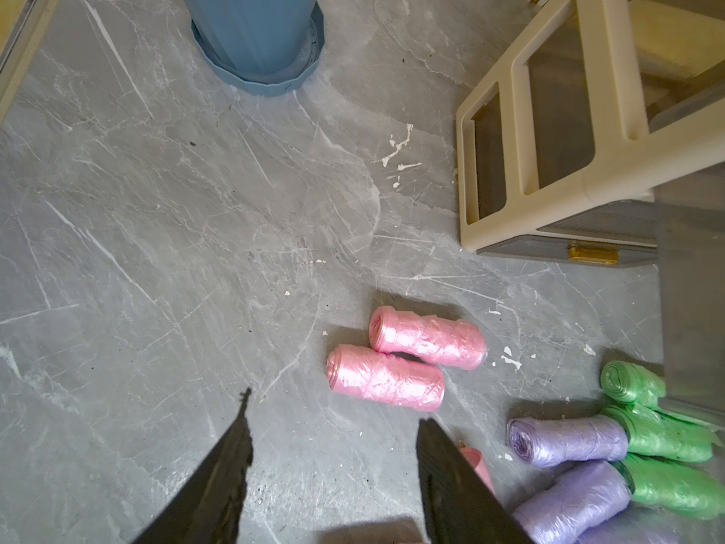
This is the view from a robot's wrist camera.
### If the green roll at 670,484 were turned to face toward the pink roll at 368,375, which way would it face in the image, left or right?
left

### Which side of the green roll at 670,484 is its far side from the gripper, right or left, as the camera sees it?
right

